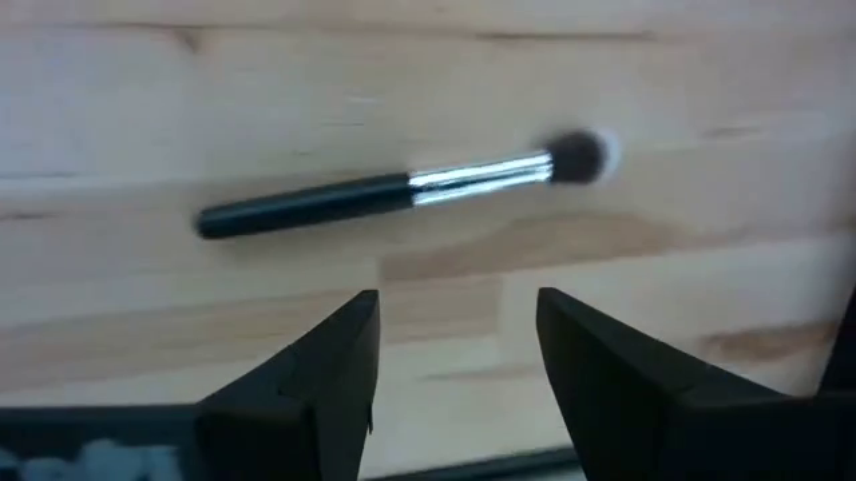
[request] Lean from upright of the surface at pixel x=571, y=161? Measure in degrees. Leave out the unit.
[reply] 90
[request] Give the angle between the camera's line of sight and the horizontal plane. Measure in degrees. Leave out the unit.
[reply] 64
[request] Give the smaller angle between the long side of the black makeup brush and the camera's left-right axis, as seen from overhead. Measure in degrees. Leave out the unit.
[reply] 5
